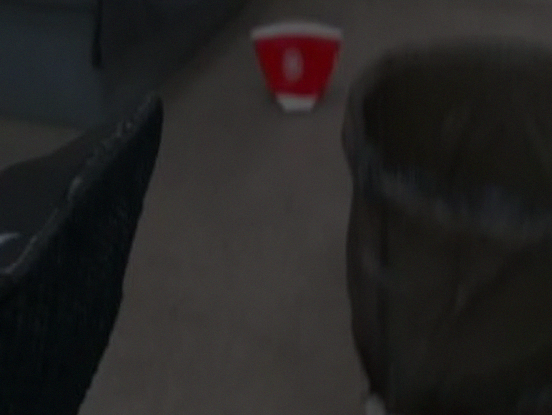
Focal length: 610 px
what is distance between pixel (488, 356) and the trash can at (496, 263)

6.2 centimetres

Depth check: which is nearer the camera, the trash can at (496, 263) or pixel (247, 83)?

the trash can at (496, 263)

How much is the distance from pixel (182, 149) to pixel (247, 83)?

20.8 centimetres

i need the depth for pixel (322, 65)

100.8 centimetres

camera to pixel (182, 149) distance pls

94.4 centimetres

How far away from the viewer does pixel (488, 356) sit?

42.4 centimetres

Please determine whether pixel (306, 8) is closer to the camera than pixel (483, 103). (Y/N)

N

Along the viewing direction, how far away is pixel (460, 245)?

38.9 centimetres

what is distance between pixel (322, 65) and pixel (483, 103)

47.3 centimetres

